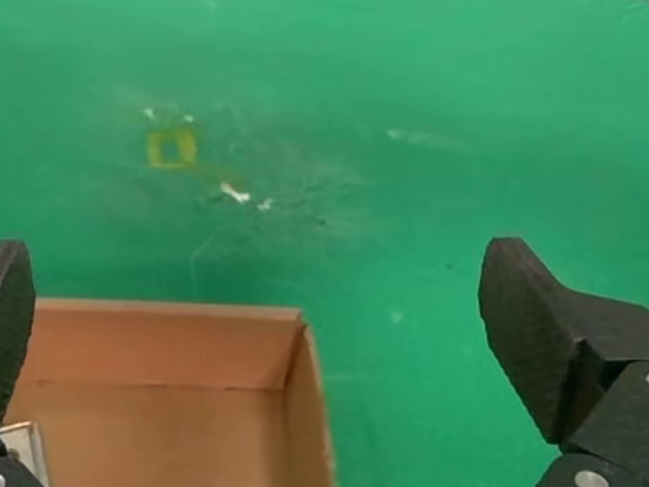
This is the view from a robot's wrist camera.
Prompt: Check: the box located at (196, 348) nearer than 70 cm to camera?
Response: yes

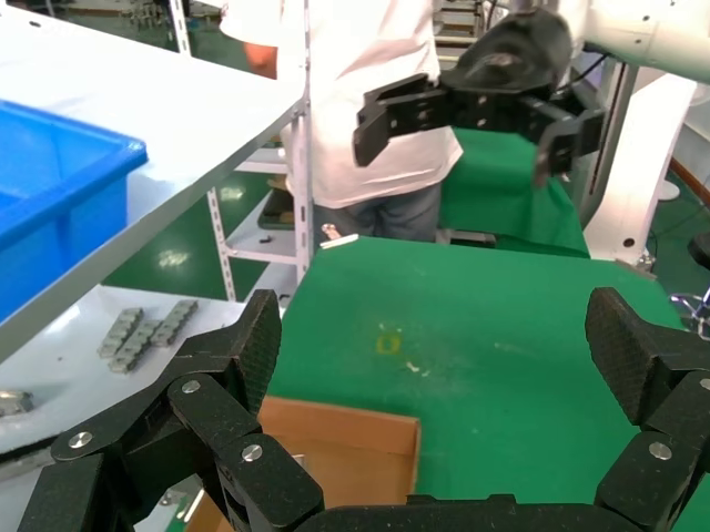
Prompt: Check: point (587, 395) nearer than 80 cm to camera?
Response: yes

